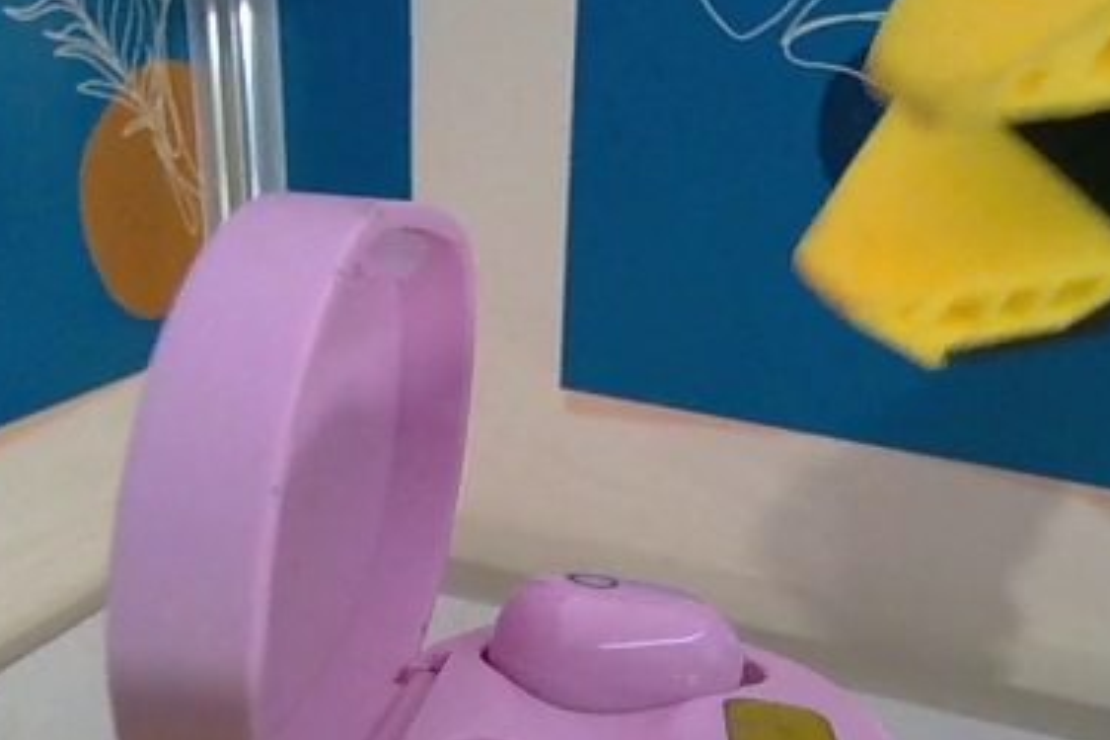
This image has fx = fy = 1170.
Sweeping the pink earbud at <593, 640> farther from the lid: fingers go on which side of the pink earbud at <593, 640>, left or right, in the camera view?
left
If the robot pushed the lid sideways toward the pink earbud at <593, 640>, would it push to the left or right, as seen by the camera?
right
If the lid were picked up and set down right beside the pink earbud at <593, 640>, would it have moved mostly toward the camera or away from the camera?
away from the camera
